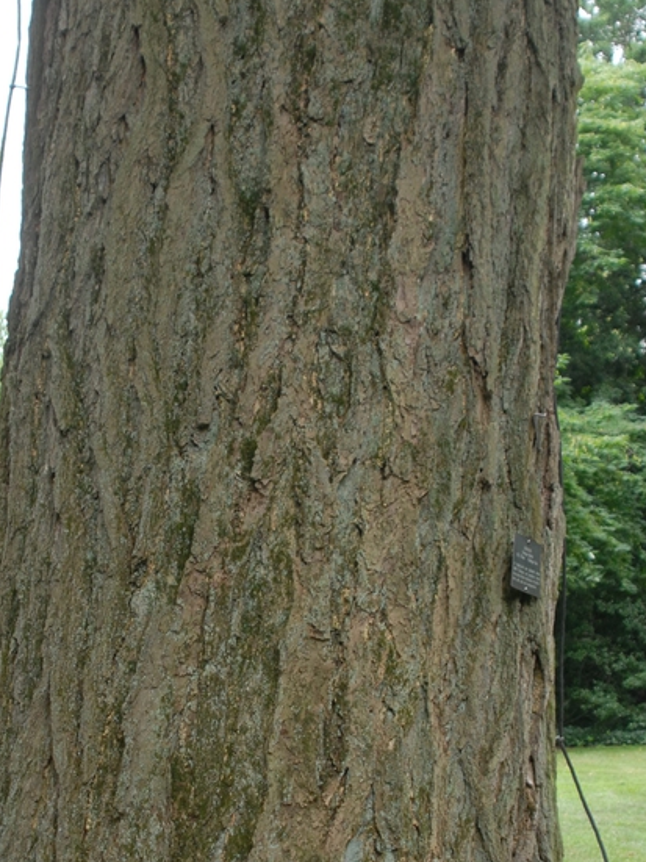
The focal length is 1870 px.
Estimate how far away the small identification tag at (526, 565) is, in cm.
515.0
